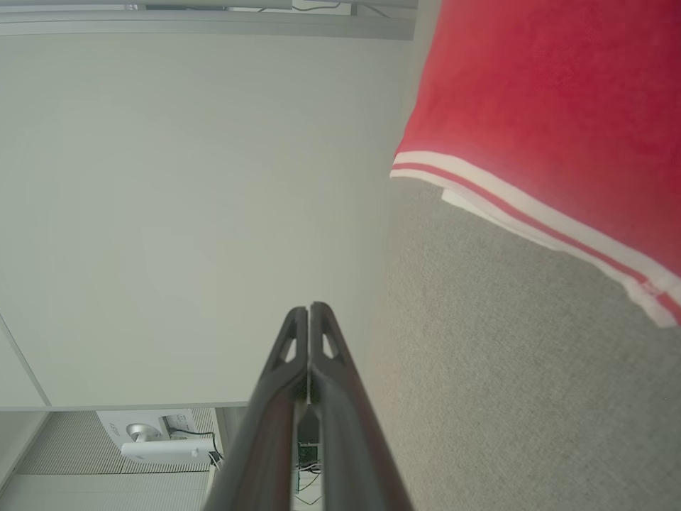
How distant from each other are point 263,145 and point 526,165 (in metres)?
0.64

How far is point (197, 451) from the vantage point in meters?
1.25

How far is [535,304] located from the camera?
0.19 metres

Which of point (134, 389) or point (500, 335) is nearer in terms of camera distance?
point (500, 335)

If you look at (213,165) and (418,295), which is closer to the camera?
(418,295)

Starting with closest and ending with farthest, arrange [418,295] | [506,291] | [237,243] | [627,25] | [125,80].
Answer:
1. [627,25]
2. [506,291]
3. [418,295]
4. [125,80]
5. [237,243]

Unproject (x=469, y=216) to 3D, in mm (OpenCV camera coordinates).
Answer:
(88, -26, 252)

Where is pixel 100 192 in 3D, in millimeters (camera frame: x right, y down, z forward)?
(-509, -135, 698)

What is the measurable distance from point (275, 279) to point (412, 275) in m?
0.54

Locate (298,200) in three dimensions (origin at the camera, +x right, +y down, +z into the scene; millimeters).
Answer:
(-96, -120, 767)

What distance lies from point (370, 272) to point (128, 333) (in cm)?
64.4

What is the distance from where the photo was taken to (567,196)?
0.422ft

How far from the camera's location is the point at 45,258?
27.66 inches

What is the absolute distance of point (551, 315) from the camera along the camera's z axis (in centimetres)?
18.2

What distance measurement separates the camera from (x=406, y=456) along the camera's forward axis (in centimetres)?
34.6

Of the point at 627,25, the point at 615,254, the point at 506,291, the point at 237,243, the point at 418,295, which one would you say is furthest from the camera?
the point at 237,243

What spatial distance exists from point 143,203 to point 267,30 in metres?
0.42

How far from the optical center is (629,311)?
0.15 meters

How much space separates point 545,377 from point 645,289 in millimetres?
84

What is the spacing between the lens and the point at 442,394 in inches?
11.09

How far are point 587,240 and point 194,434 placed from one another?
4.779 feet

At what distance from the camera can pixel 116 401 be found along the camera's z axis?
3.007 ft

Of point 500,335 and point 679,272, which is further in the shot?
point 500,335
